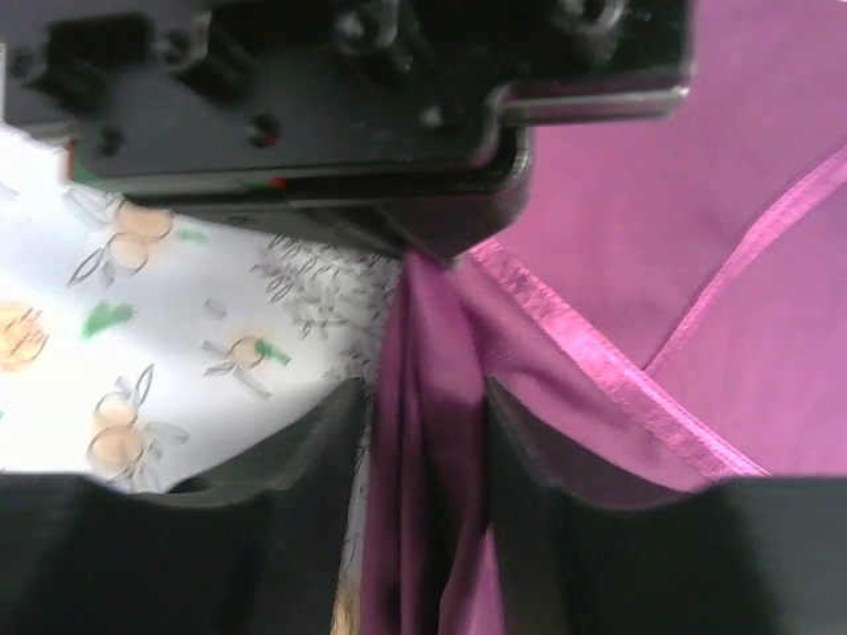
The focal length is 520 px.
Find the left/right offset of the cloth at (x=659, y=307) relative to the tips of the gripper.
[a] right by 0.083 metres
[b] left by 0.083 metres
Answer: a
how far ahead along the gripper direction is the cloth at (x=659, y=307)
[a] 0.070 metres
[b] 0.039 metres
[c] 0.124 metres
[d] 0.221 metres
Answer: b
